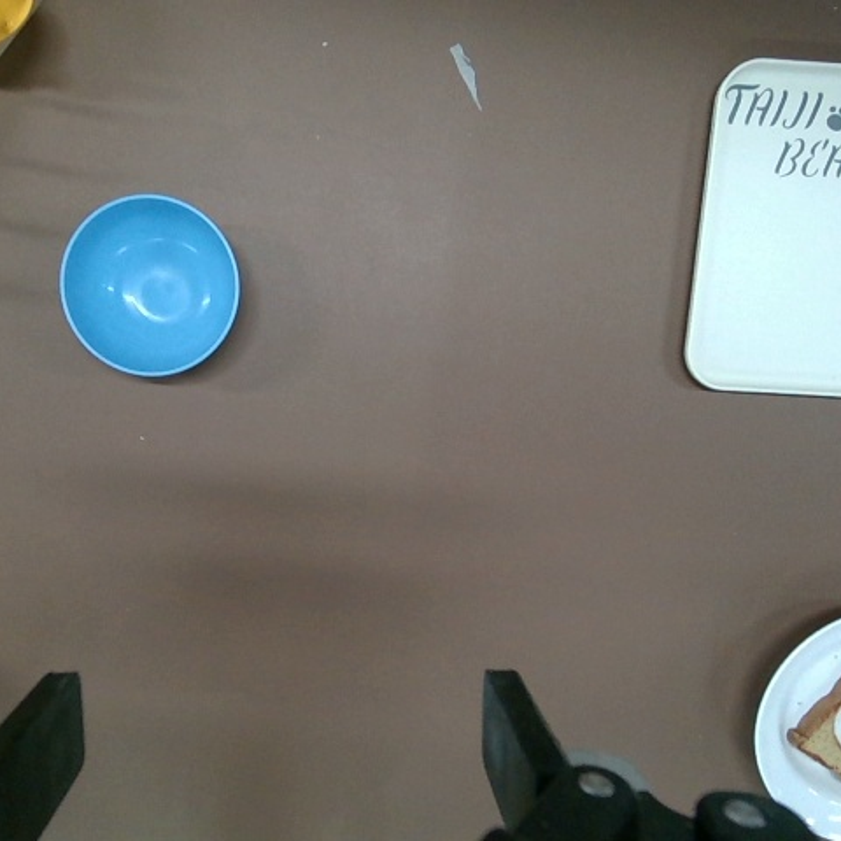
[request] Teleop here, how wide is the blue bowl located at x=149, y=267 so I can set the jaws? Roughly is fine.
[reply] Roughly 13 cm.
[request] I'd like to know the distance between the bread located at x=815, y=736 and the blue bowl located at x=149, y=267. Roughly is fine.
[reply] That's roughly 68 cm.
